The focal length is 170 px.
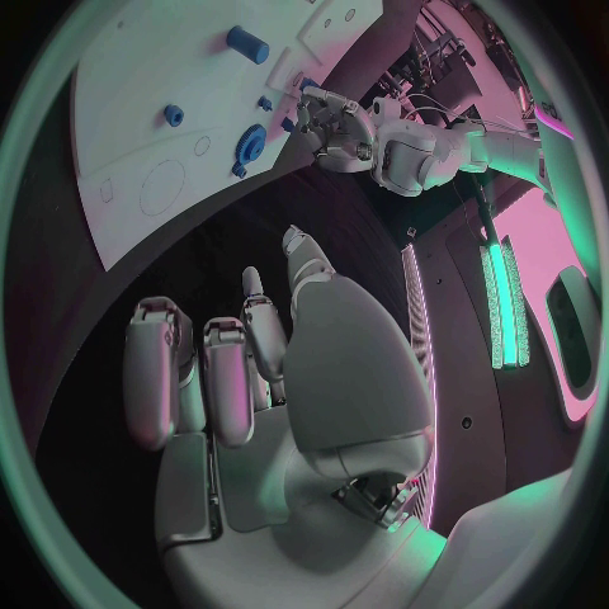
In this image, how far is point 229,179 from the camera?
266 mm

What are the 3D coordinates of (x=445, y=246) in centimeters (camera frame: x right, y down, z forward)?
(193.7, -61.9, 173.1)

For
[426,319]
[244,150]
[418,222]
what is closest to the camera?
[244,150]

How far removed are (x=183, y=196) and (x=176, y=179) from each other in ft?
0.111

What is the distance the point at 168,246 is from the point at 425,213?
300.4 cm

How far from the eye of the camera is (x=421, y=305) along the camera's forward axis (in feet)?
5.387

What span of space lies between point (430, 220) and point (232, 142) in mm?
2960

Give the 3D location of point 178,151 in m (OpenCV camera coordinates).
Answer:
(-0.132, -0.134, 0.129)

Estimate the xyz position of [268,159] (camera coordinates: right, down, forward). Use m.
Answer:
(-0.074, -0.272, 0.339)

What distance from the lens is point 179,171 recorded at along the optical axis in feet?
0.496

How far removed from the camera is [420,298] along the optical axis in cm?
170.0

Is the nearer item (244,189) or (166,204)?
(166,204)

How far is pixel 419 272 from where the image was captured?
1931 mm

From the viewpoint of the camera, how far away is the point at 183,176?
16.3cm

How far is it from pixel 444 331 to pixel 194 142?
1.899 metres

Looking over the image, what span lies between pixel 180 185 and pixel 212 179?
6.6 centimetres

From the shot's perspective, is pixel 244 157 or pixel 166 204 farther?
pixel 244 157

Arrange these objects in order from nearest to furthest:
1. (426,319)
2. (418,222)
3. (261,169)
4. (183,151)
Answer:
1. (183,151)
2. (261,169)
3. (426,319)
4. (418,222)

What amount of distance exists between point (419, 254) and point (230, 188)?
2.607 m

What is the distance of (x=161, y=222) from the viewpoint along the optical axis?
7.09 inches

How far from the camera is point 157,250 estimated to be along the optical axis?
0.738 feet

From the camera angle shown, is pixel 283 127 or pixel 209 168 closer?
pixel 209 168

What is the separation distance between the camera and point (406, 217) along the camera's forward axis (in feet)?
7.063
